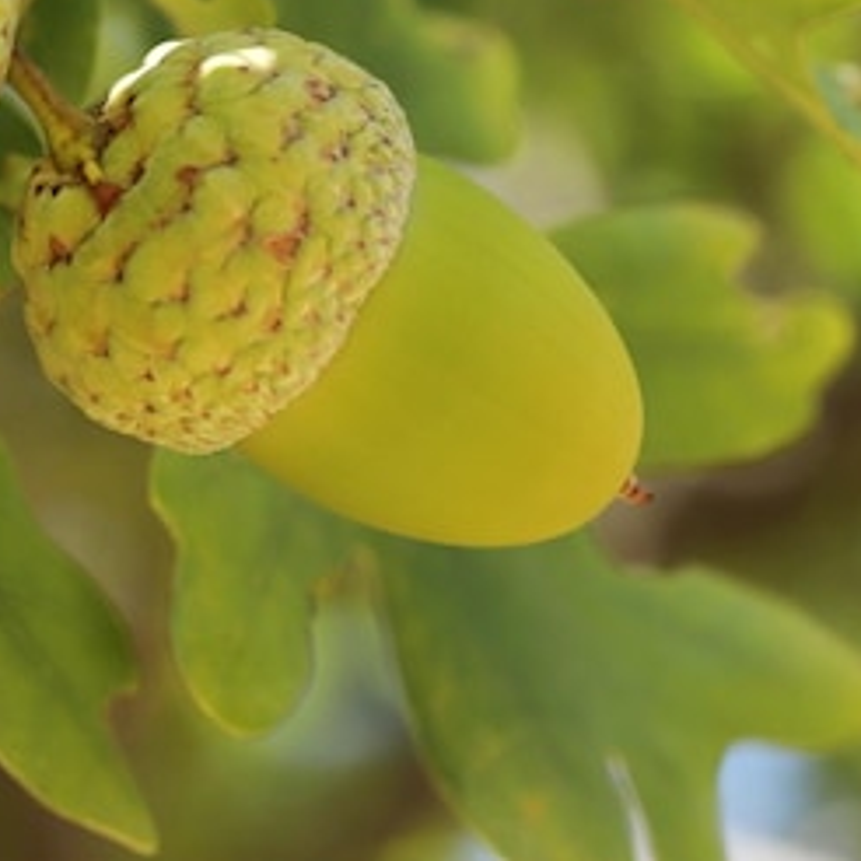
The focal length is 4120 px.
How long is the textured acorn cap near <215, 236> physically, in cm? Tell me briefly.
=> Estimated 1.9 centimetres.
depth check: the green oak leaf near <775, 5> vs the textured acorn cap near <215, 236>, which is farther
Tell me briefly.
=> My answer is the green oak leaf.
